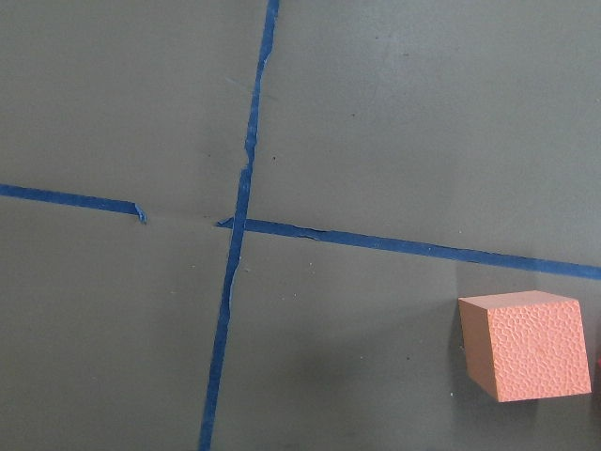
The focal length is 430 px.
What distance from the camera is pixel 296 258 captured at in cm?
35.1

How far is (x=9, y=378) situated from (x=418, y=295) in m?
0.346

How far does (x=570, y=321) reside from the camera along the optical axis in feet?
0.911

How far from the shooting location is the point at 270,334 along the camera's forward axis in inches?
13.78

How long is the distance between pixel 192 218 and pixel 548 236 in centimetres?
28.4

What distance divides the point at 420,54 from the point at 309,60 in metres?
0.090

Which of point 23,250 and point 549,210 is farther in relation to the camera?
point 23,250

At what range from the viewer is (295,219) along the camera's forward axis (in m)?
0.353

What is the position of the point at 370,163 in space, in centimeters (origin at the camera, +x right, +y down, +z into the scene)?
(5.6, -4.9, 35.1)

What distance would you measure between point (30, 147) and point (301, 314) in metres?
0.271

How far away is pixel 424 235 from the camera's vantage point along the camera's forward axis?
34.5 cm

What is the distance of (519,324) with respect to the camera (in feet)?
0.918

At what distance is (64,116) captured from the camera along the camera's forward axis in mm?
370

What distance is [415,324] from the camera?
0.343 metres

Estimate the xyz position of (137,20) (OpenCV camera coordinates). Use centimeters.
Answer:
(-14.0, -17.4, 36.9)

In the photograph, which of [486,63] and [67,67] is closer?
[486,63]
